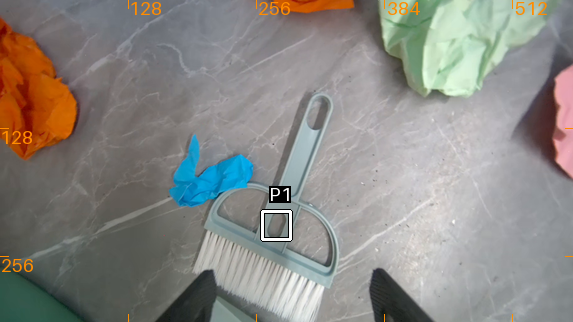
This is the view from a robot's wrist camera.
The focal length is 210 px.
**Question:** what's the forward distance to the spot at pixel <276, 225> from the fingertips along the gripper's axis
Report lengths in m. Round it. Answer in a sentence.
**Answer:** Along where the gripper points, the separation between its tips and the spot at pixel <276, 225> is 0.07 m.

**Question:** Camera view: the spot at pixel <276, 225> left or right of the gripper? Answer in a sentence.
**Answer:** From the hand's current position, the spot at pixel <276, 225> is to the left.

